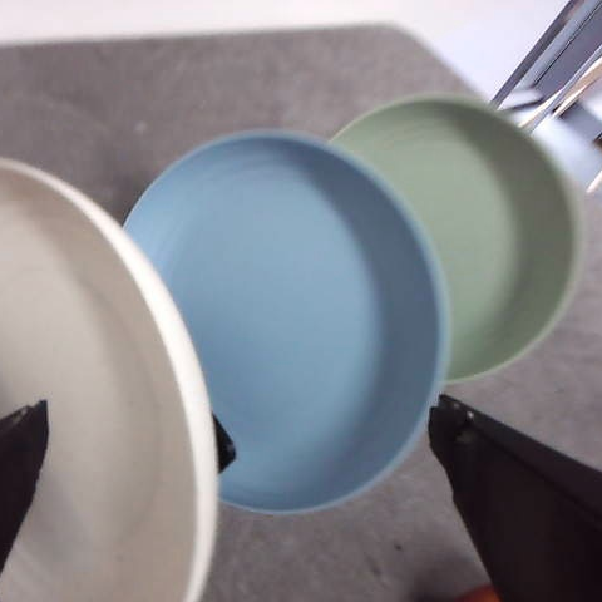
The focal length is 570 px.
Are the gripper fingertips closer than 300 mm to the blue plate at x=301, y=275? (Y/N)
Y
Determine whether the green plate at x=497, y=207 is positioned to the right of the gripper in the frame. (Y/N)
Y
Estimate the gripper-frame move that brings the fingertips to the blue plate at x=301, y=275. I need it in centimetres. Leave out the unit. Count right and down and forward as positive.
(3.2, 2.3, 18.0)
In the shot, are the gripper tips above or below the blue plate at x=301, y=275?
below
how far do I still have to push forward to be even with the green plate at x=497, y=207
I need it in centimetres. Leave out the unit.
26.5
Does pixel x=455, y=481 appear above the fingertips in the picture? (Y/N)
N
